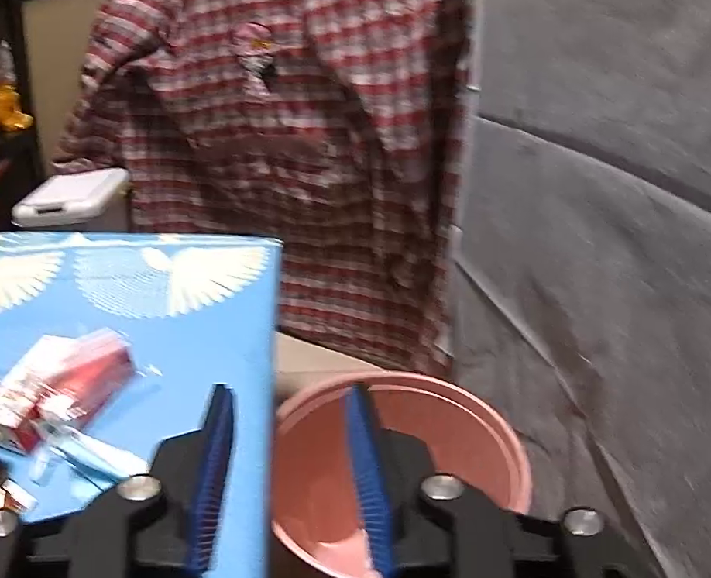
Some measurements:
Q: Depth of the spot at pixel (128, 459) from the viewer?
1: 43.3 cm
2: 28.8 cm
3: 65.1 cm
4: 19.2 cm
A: 2
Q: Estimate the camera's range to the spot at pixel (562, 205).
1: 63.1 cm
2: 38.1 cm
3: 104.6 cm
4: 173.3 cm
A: 2
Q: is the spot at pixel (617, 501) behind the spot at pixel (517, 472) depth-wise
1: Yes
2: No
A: 2
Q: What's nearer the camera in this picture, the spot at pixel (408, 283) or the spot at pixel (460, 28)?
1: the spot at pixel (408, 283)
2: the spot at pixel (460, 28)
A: 2
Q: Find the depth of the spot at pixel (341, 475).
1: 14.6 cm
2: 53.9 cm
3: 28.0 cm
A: 2
